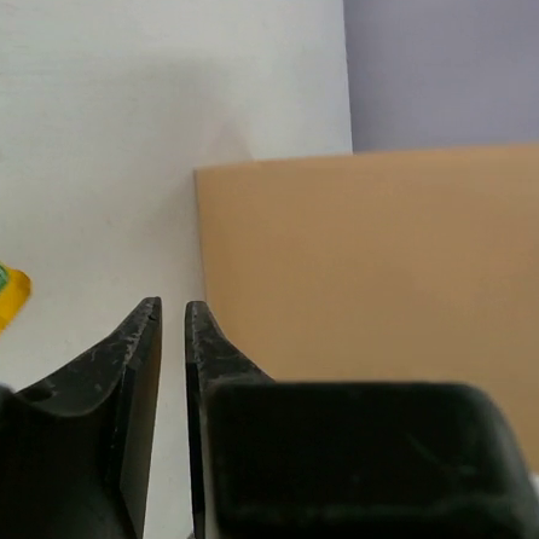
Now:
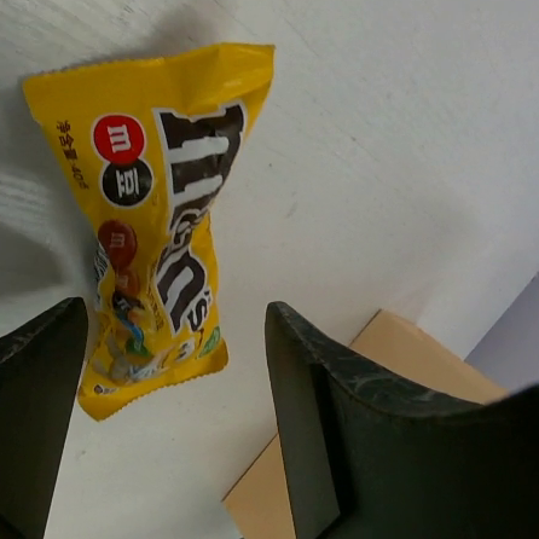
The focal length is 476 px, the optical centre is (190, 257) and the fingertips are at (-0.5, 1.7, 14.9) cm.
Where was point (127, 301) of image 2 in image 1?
out of view
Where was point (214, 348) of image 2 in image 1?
[9, 279]
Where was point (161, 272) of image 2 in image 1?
out of view
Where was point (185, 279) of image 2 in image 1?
out of view
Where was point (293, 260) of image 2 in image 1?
[49, 185]
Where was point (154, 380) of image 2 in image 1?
out of view
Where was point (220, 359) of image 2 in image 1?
[25, 284]
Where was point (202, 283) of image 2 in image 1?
out of view
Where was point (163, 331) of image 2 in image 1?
out of view
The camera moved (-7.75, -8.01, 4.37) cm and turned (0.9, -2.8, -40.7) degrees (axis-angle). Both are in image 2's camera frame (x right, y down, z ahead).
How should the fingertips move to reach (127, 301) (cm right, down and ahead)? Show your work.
Same point in image 1: out of view, so can't triangulate
Depth: about 13.9 cm
Right of the camera = (x - centre x) * depth / focal length = (127 - 190) * 13.9 / 476 = -1.8 cm
Down from the camera = (y - centre y) * depth / focal length = (301 - 257) * 13.9 / 476 = 1.3 cm
From the fingertips = (right, down, depth) - fingertips = (-1.8, 1.3, 13.9) - (-0.5, 1.7, 14.9) = (-1.3, -0.4, -1.0) cm
Between the fingers? maybe
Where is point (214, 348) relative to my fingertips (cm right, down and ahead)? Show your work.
Same point in image 1: (9, 279)
Lens distortion: small
Corrected for the turn = (9, 279) rotated by (-0.9, 2.8, 40.7) degrees = (60, 172)
Shift in y = 172 - 348 = -176 px
Pixels from centre = 172 - 257 = -85 px
Depth = (focal length * move down - pixels from centre * move ahead) / shift = (476 * (-8.01) - (-85) * 4.37) / (-176) = (-3812.76 - (-371.45)) / (-176) = -3441.31 / (-176) = 19.6 cm
Right of the camera = (x - centre x) * depth / focal length = (214 - 190) * 19.6 / 476 = 1.0 cm
Down from the camera = (y - centre y) * depth / focal length = (348 - 257) * 19.6 / 476 = 3.7 cm
From the fingertips = (right, down, depth) - fingertips = (1.0, 3.7, 19.6) - (-0.5, 1.7, 14.9) = (1.5, 2.0, 4.7) cm
Between the fingers? no
